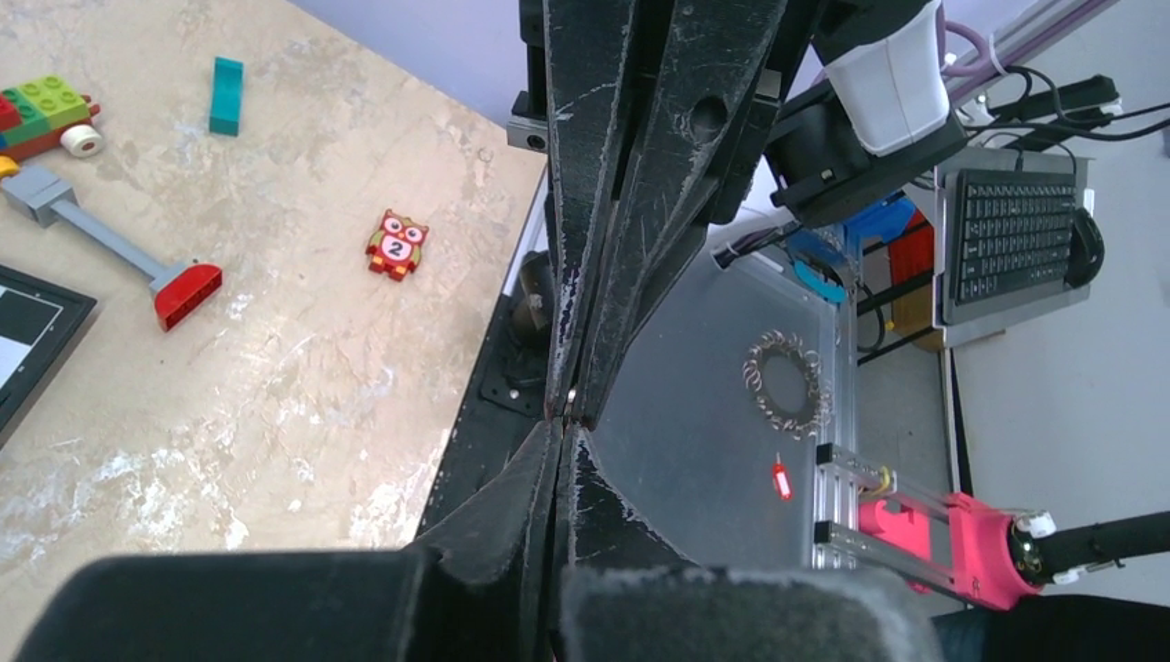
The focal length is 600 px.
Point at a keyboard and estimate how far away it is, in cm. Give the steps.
Location: (1017, 206)
Edges: (1010, 291), (1015, 171)
Size in the image = sqrt((1015 - 1010)^2 + (291 - 171)^2) = 120 px
Real size ≈ 12.8 cm
Depth = focal length * real size / size in the image = 600 * 12.8 / 120 = 64.0 cm
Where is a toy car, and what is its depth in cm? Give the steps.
Location: (46, 113)
Edges: (48, 76), (52, 148)
Size in the image = sqrt((52 - 48)^2 + (148 - 76)^2) = 72 px
Real size ≈ 5.7 cm
Depth = focal length * real size / size in the image = 600 * 5.7 / 72 = 47.5 cm
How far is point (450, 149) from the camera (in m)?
0.73
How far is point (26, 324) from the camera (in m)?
0.45
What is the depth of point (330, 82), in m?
0.68
